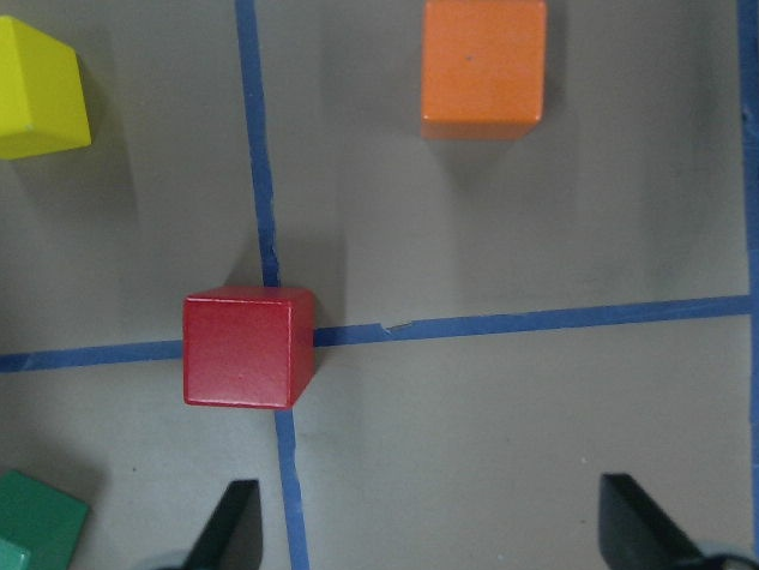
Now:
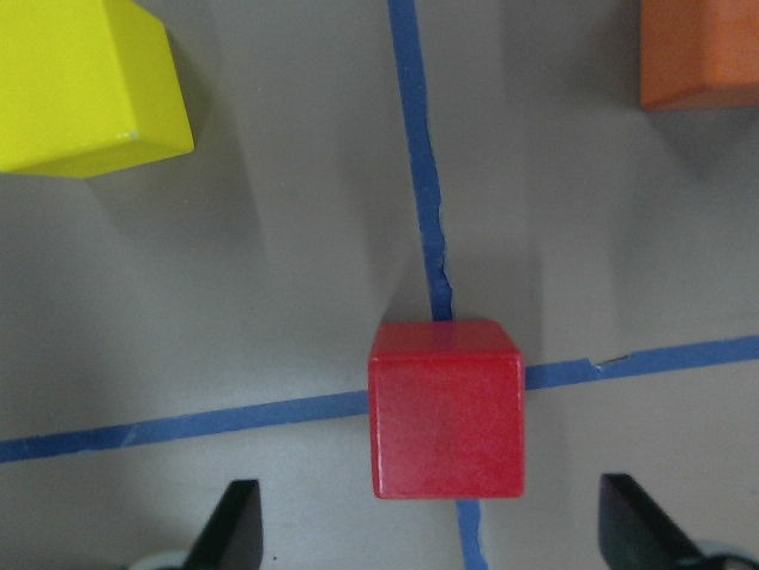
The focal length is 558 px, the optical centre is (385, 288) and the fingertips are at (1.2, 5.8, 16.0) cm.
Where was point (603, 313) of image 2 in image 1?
[392, 290]
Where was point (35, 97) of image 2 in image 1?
out of view
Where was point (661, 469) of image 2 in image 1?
[431, 414]
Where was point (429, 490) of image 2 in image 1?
[220, 398]
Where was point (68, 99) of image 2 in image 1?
out of view
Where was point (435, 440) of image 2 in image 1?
[225, 361]
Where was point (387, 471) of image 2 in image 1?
[191, 382]
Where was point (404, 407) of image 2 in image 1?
[206, 335]
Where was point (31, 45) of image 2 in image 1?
out of view
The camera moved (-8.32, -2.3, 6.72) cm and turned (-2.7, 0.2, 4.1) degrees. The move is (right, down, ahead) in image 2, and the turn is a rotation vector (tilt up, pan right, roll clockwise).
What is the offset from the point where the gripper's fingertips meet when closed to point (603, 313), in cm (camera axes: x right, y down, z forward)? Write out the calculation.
Match in image 1: (392, 290)
Lens distortion: small
Without the rotation = (392, 290) rotated by (2.7, -0.2, -4.1) degrees = (389, 263)
Parallax in x = 389 - 603 = -214 px
Pixels from centre = 389 - 385 = 4 px
Depth = (focal length * move right - pixels from centre * move ahead) / parallax = (558 * (-8.32) - 4 * 6.72) / (-214) = (-4642.56 - 26.88) / (-214) = -4669.44 / (-214) = 21.8 cm
Right of the camera = (x - centre x) * depth / focal length = (603 - 385) * 21.8 / 558 = 8.5 cm
Down from the camera = (y - centre y) * depth / focal length = (313 - 288) * 21.8 / 558 = 1.0 cm
From the fingertips = (right, down, depth) - fingertips = (8.5, 1.0, 21.8) - (1.2, 5.8, 16.0) = (7.3, -4.8, 5.8) cm
Between the fingers? no
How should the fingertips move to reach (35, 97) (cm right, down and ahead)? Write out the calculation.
Match in image 1: out of view, so can't triangulate
Estimated depth ~ 16.4 cm
Right of the camera = (x - centre x) * depth / focal length = (35 - 385) * 16.4 / 558 = -10.3 cm
Down from the camera = (y - centre y) * depth / focal length = (97 - 288) * 16.4 / 558 = -5.6 cm
From the fingertips = (right, down, depth) - fingertips = (-10.3, -5.6, 16.4) - (1.2, 5.8, 16.0) = (-11.5, -11.4, 0.4) cm
Between the fingers? no
